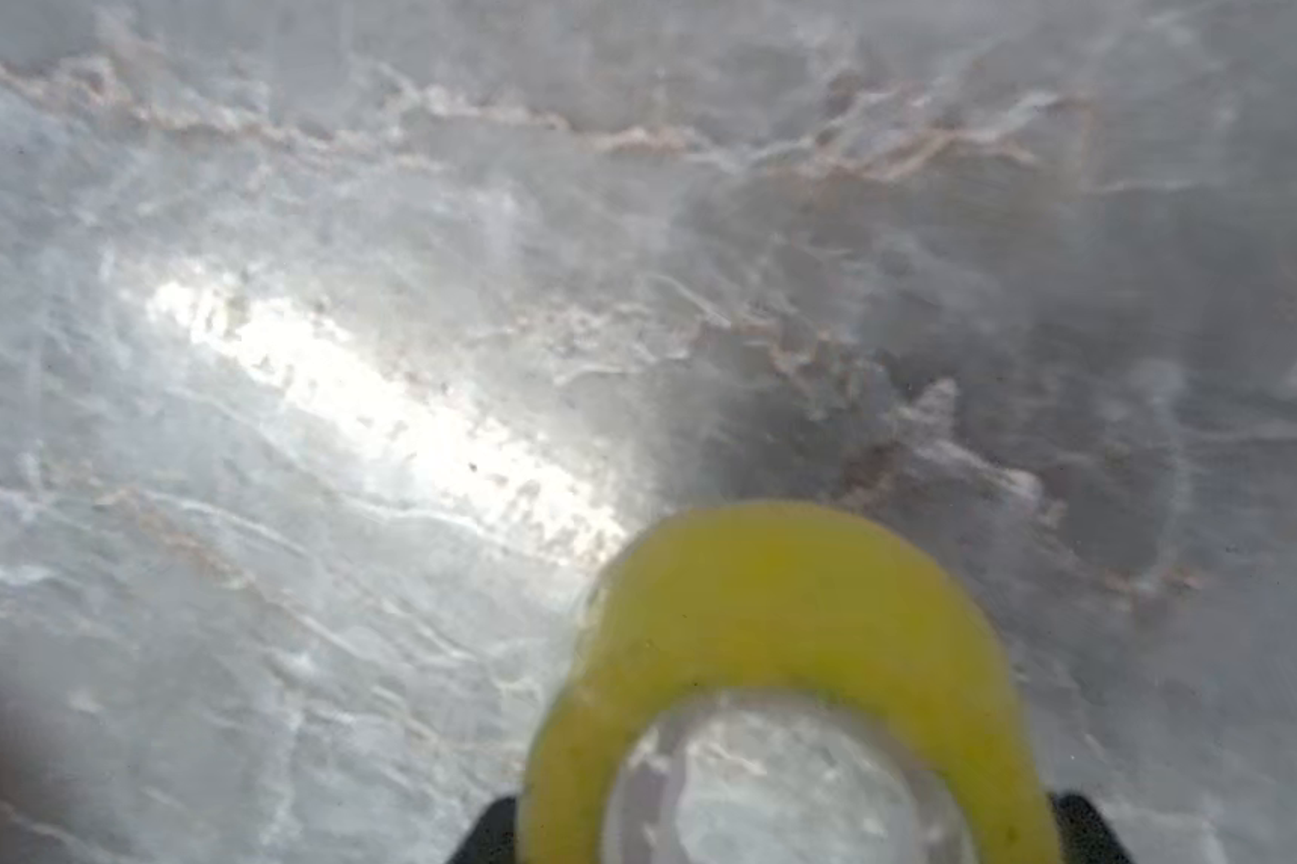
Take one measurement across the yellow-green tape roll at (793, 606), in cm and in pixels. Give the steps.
Real span ~ 4.1 cm
Edges: (517, 845), (1062, 845)
Apparent span = 1062 - 517 = 545 px
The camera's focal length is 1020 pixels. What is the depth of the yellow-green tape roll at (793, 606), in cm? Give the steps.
Distance = focal length * real span / apparent span = 1020 * 4.1 / 545 = 7.7 cm
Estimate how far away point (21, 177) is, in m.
0.12
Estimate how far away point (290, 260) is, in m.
0.12
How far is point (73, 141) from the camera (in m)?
0.12
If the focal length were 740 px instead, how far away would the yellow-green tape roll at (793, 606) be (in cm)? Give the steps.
Distance = focal length * real span / apparent span = 740 * 4.1 / 545 = 5.6 cm
